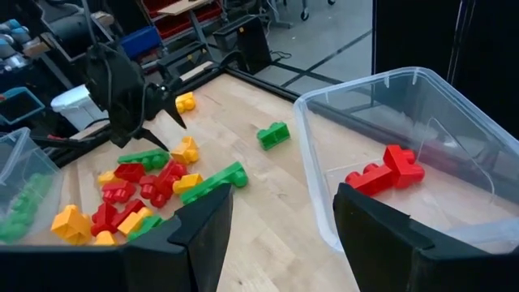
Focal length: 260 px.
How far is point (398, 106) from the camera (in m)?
0.399
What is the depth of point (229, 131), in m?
0.650
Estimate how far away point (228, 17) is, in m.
3.896
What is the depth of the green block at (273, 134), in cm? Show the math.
Physical span ~ 6.5 cm
Opposite edges: (260, 142), (287, 127)
Span in the image = sqrt((287 - 260)**2 + (142 - 127)**2) = 31 px
Depth = focal length * physical span / span in the image = 260 * 6.5 / 31 = 54.5 cm
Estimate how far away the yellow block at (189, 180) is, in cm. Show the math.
Physical span ~ 6.0 cm
Opposite edges: (173, 190), (200, 174)
Span in the image = sqrt((200 - 173)**2 + (190 - 174)**2) = 31 px
Depth = focal length * physical span / span in the image = 260 * 6.0 / 31 = 50.3 cm
